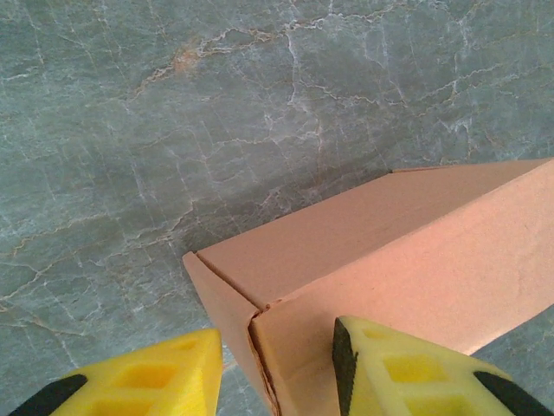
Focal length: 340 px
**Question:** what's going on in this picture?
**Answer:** a robot or hand-held gripper is reaching toward a plain box resting on a veined stone-like surface.

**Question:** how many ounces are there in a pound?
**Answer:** 16 ounces

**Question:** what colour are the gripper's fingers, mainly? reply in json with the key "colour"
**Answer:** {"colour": "yellow"}

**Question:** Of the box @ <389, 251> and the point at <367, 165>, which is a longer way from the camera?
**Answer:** the point at <367, 165>

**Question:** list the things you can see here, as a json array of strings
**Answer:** ["cardboard box", "gripper fingers", "marbled surface"]

